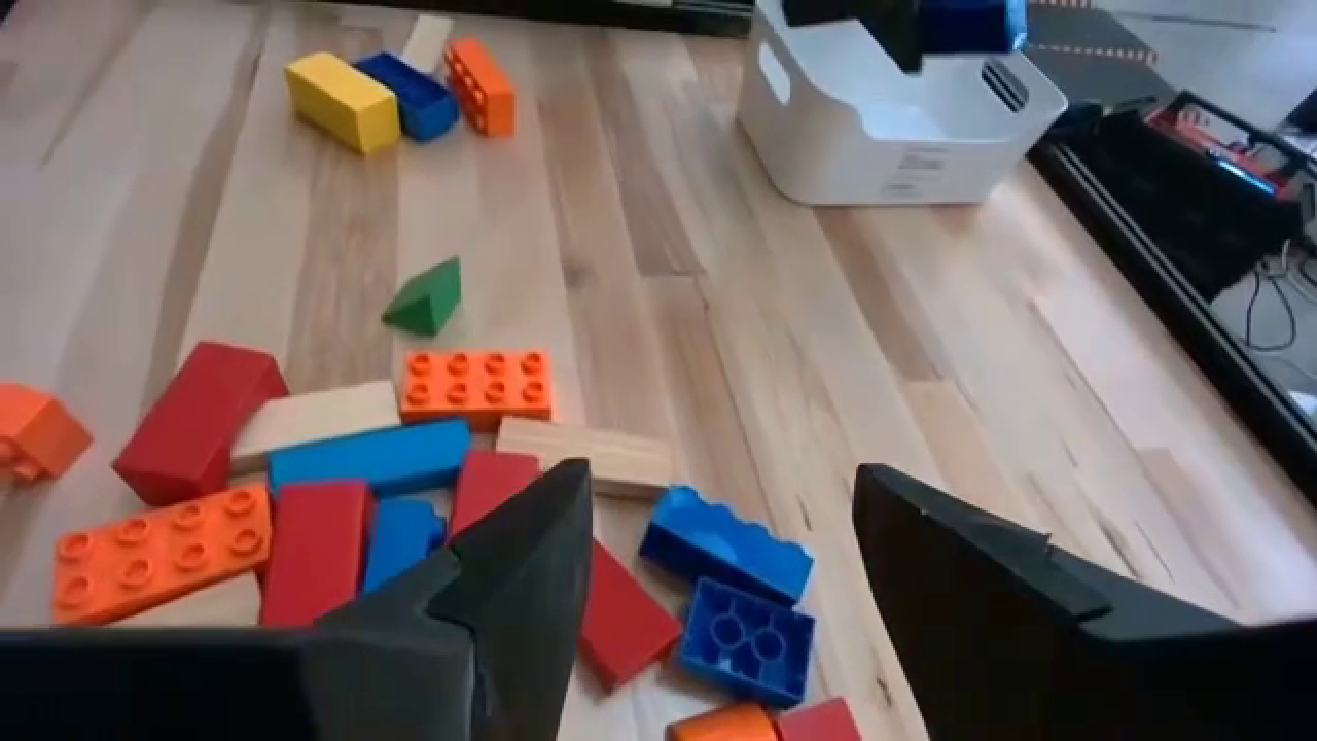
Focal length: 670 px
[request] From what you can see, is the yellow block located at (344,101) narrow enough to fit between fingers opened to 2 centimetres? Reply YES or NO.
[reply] NO.
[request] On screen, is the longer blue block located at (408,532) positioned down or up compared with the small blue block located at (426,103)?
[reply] Down.
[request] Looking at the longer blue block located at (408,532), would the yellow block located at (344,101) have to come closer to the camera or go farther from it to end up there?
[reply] Closer.
